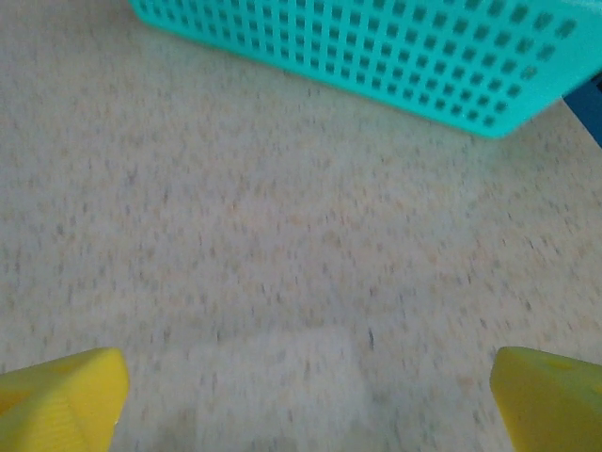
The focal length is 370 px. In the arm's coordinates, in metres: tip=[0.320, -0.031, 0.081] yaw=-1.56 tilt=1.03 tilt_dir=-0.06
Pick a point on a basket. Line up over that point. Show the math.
Basket: pixel (376, 57)
Going straight down, the gripper lands at: (287, 404)
Offset right in the image ≈ 0.045 m
Offset up in the image ≈ 0.182 m
Image right, in the arm's axes = (cos(yaw), sin(yaw)) = (cos(-1.56), sin(-1.56)) = (0.011, -1.000)
Image up, in the arm's axes = (-sin(yaw), cos(yaw)) = (1.000, 0.011)
Move = offset right × image right + offset up × image up = 0.045 × (0.011, -1.000) + 0.182 × (1.000, 0.011) = (0.182, -0.043) m
Target = tip + move = (0.320, -0.031) + (0.182, -0.043) = (0.502, -0.074) m
Distance to move = √(0.182² + (-0.043)²) = 0.187 m
Lined up already (within 0.02 m)? 0.187 ≥ 0.02, so no
